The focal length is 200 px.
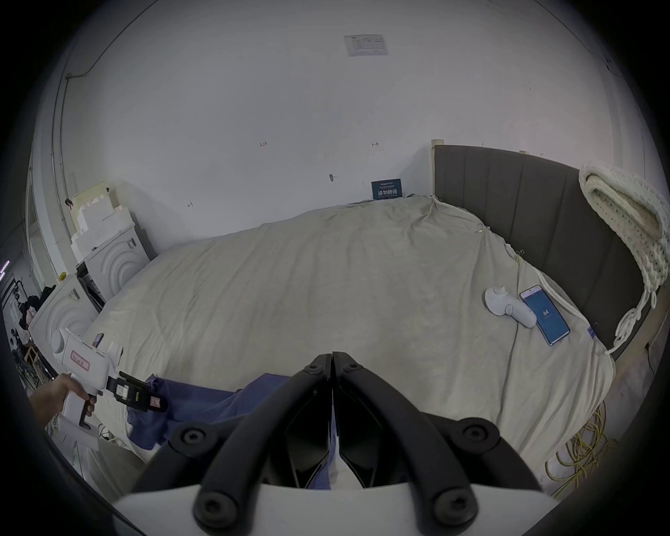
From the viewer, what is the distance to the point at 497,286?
14.46 inches

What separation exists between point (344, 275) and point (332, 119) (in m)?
0.888

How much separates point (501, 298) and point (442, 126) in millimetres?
1085

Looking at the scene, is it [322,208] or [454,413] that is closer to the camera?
[454,413]

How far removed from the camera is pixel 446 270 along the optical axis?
0.456 metres

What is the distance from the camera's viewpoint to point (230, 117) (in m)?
0.820

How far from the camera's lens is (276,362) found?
1.137 feet

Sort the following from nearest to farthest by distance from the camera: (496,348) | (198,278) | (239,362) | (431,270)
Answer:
1. (496,348)
2. (239,362)
3. (431,270)
4. (198,278)

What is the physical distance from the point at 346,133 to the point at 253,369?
3.678ft

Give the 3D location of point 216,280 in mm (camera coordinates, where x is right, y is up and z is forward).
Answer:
(-431, -42, 636)

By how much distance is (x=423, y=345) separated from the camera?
1.048ft

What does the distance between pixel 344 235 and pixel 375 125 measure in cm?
70.2

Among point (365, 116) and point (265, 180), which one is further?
point (265, 180)

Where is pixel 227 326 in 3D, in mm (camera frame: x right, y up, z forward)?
(-272, -145, 440)

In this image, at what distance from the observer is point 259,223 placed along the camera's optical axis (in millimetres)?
1189

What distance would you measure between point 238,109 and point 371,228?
102.2cm

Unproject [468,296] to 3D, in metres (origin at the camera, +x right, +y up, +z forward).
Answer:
(0.293, -0.062, 0.374)

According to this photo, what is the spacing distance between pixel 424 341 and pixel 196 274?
0.849 meters

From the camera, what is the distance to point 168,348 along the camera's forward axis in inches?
15.20

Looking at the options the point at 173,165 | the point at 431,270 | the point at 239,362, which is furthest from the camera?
the point at 173,165

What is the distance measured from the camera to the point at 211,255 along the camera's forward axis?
86.0cm

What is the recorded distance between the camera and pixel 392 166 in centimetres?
101.4

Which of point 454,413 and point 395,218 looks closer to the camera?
point 454,413
